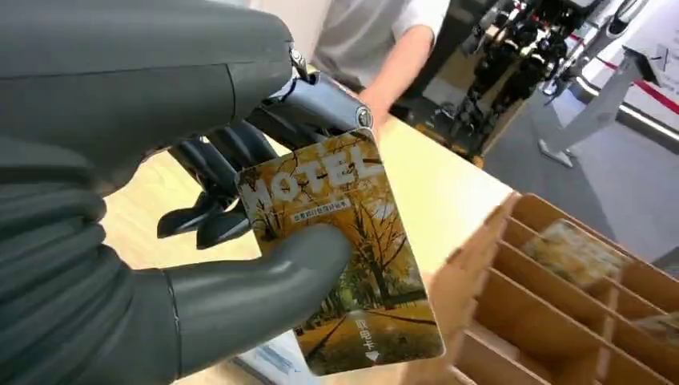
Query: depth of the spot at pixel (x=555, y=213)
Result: about 28.5 cm
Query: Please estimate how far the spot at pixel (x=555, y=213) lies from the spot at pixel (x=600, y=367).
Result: about 11.5 cm
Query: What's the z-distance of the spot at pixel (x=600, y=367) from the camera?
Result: about 23.1 cm
